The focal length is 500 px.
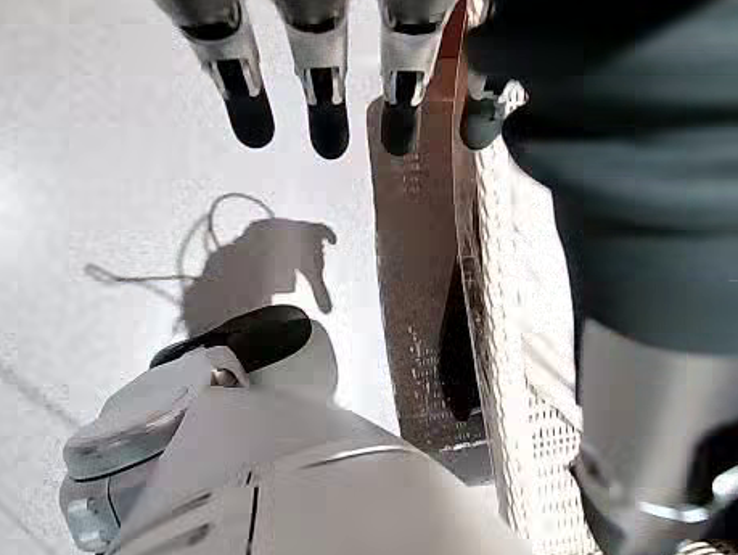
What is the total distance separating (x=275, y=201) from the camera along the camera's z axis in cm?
54.5

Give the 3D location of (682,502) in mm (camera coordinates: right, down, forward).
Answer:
(65, 47, 109)

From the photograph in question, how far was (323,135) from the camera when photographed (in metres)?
0.179

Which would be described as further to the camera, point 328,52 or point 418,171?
point 418,171

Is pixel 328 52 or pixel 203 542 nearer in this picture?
pixel 203 542

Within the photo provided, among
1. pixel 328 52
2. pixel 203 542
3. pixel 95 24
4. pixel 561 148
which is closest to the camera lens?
pixel 561 148

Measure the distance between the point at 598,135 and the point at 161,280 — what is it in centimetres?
52.6

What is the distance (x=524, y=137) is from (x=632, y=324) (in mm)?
36

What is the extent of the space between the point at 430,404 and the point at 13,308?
1.516 feet

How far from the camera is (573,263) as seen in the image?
86 millimetres

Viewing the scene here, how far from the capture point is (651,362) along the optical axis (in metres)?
0.088

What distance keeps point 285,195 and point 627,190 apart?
502 mm

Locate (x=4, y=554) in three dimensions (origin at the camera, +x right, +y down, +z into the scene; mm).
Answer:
(-388, 295, 509)

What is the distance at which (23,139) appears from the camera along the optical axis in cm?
49.2

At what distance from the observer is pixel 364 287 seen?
22.40 inches

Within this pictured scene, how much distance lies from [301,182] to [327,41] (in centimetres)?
41.1

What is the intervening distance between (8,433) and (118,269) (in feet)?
0.674

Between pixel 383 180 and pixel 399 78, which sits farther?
pixel 383 180

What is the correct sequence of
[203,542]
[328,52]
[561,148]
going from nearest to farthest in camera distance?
[561,148], [203,542], [328,52]

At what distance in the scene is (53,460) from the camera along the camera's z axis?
514 millimetres

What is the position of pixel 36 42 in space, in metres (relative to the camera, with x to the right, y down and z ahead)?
(-0.333, -0.235, 0.489)

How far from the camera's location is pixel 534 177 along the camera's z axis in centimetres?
7.5

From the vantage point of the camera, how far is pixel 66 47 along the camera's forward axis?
49.5cm
